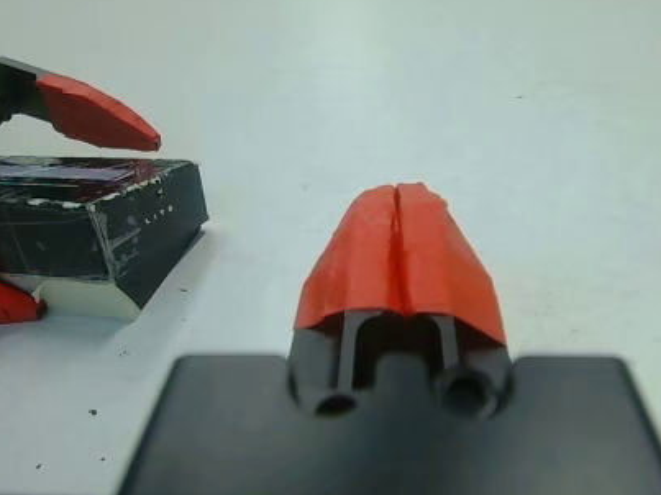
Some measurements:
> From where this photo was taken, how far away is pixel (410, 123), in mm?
231 millimeters.
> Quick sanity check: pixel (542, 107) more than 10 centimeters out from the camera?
Yes.
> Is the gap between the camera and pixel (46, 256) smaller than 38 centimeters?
Yes.
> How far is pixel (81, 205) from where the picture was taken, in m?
0.152 meters.
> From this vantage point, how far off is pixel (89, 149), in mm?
267 millimeters.
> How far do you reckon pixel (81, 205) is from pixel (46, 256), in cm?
2.3 centimeters.
